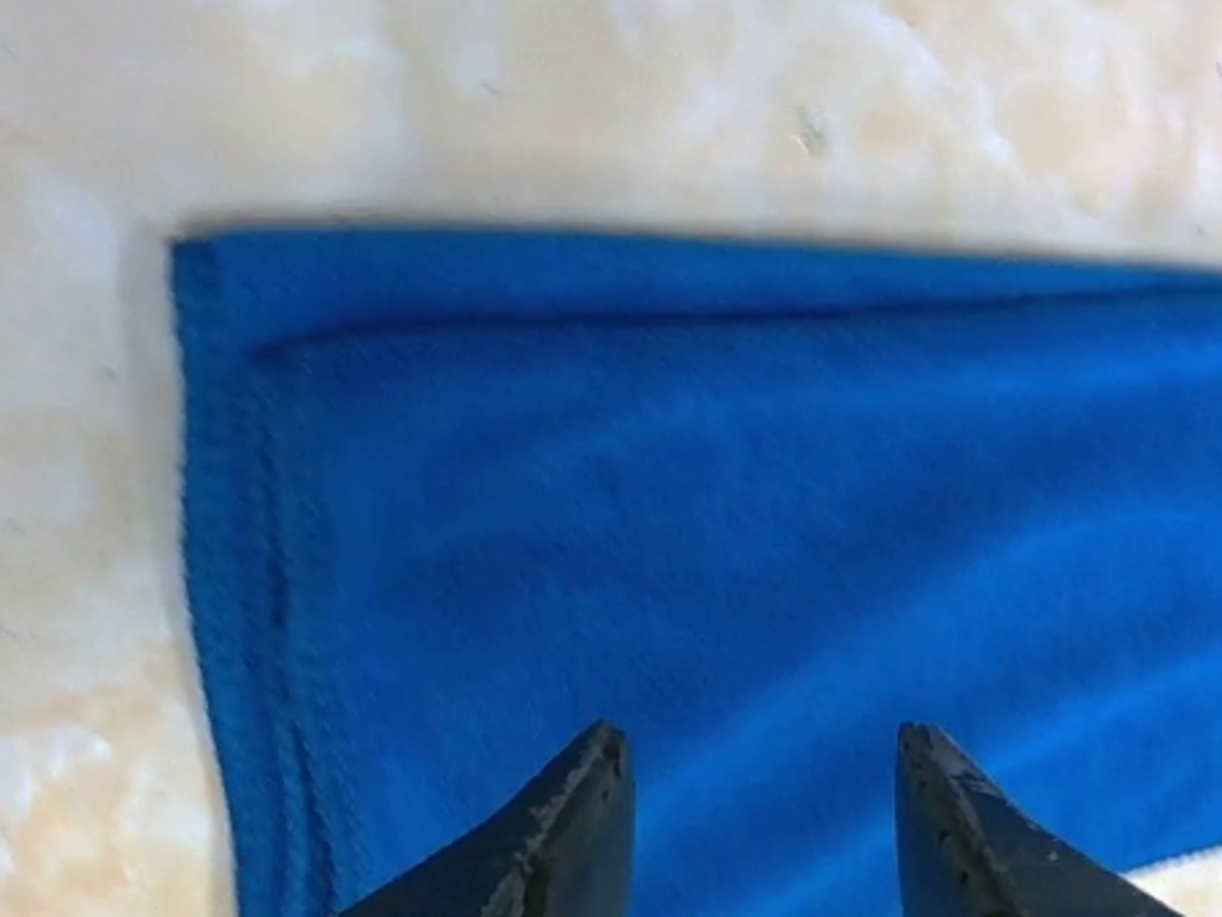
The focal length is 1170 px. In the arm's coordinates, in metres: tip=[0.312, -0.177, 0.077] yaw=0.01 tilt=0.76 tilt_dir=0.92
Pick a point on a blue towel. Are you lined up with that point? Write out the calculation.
Blue towel: at (763, 501)
Going straight down, the gripper lands at: (588, 629)
Gap right in the image ~ 0.034 m
Gap up in the image ~ 0.018 m
Image right, in the arm's axes = (cos(yaw), sin(yaw)) = (cos(0.01), sin(0.01)) = (1.000, 0.010)
Image up, in the arm's axes = (-sin(yaw), cos(yaw)) = (-0.010, 1.000)
Move = gap right * image right + gap up * image up = 0.034 * (1.000, 0.010) + 0.018 * (-0.010, 1.000) = (0.034, 0.018) m
Target = tip + move = (0.312, -0.177) + (0.034, 0.018) = (0.346, -0.159) m
Distance to move = sqrt(0.034**2 + 0.018**2) = 0.038 m
Lined up (within 0.02 m)? 0.038 >= 0.02, so no
